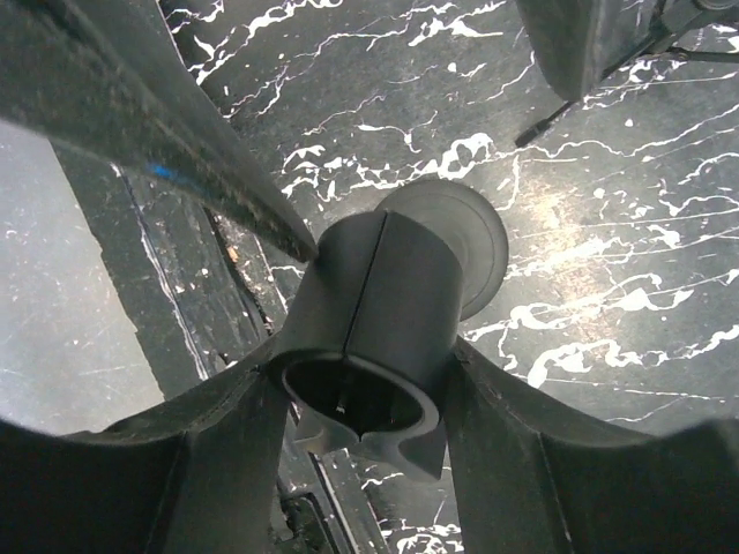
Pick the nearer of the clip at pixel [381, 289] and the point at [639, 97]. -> clip at pixel [381, 289]
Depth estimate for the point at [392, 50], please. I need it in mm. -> 331
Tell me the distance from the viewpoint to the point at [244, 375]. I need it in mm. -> 103
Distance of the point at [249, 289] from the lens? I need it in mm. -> 399
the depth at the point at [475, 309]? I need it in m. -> 0.346
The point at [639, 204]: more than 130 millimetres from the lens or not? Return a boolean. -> true
